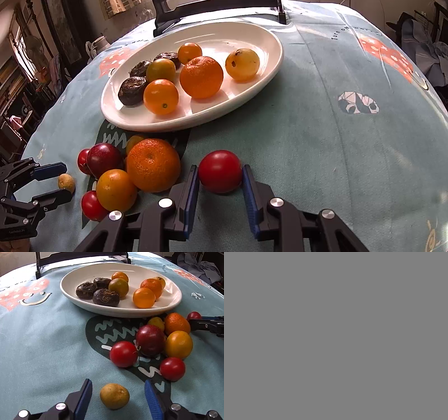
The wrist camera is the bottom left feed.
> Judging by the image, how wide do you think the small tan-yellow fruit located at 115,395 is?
The small tan-yellow fruit located at 115,395: about 2.5 centimetres.
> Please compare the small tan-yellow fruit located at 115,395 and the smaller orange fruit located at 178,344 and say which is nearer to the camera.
That's the small tan-yellow fruit.
